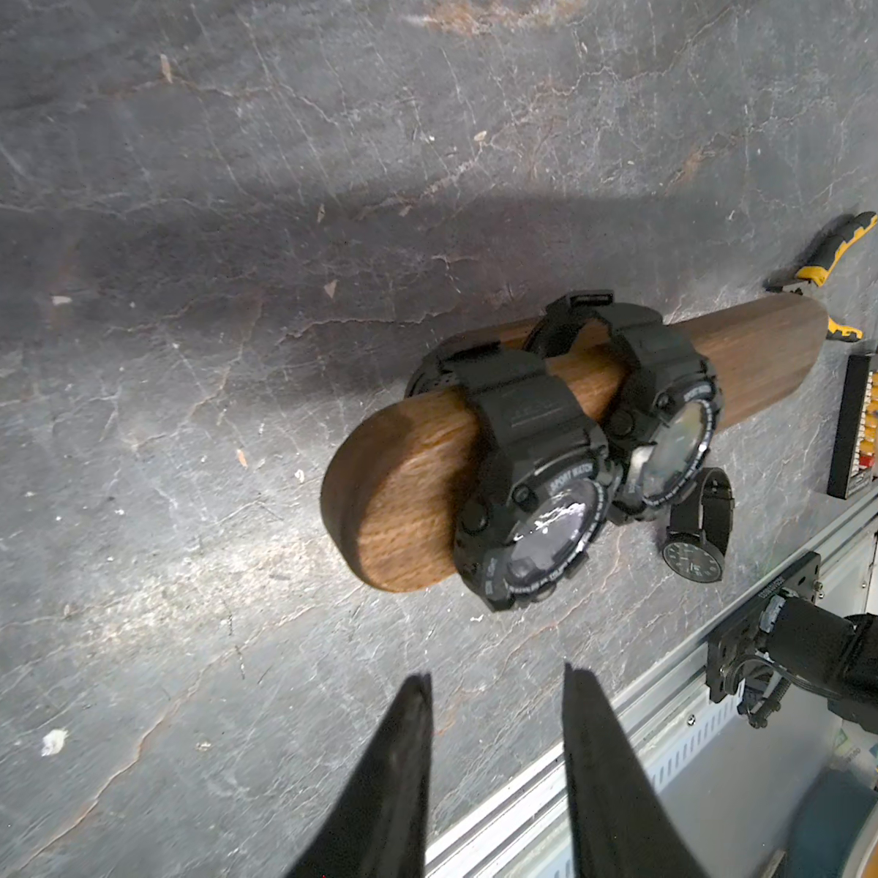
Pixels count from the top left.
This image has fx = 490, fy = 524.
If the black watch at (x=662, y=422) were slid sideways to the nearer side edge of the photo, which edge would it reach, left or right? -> right
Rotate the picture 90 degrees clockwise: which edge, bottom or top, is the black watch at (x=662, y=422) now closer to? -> bottom
